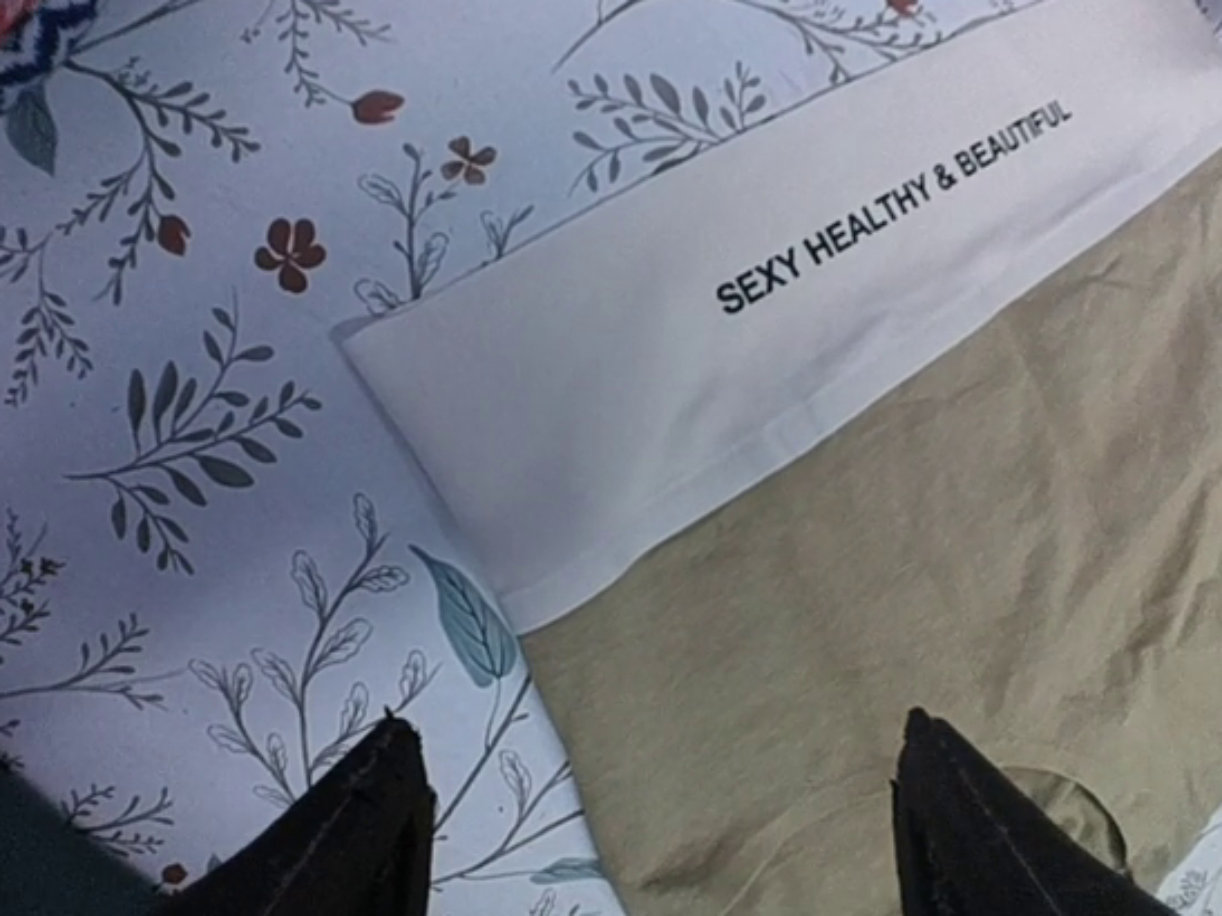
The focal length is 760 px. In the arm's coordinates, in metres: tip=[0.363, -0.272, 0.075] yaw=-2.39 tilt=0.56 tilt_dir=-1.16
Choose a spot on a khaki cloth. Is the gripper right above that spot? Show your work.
Khaki cloth: at (1077, 544)
Going straight down, the gripper lands at: (600, 634)
Offset right in the image ≈ 0.131 m
Offset up in the image ≈ 0.012 m
Image right, in the arm's axes = (cos(yaw), sin(yaw)) = (cos(-2.39), sin(-2.39)) = (-0.731, -0.683)
Image up, in the arm's axes = (-sin(yaw), cos(yaw)) = (0.683, -0.731)
Move = offset right × image right + offset up × image up = 0.131 × (-0.731, -0.683) + 0.012 × (0.683, -0.731) = (-0.088, -0.098) m
Target = tip + move = (0.363, -0.272) + (-0.088, -0.098) = (0.275, -0.370) m
Length of the move = √((-0.088)² + (-0.098)²) = 0.132 m
Lined up (within 0.02 m)? 0.132 ≥ 0.02, so no
